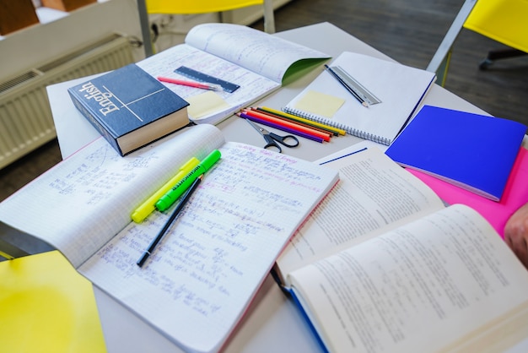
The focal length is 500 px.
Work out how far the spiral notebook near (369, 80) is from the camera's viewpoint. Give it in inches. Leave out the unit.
32.9
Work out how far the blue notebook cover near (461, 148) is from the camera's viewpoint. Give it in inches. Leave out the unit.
27.1
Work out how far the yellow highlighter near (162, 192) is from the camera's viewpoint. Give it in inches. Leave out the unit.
24.8
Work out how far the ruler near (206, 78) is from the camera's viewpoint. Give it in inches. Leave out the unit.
33.4
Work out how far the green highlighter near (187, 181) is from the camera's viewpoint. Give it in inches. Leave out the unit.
25.3
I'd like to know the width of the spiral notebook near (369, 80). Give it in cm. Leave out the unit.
13.5
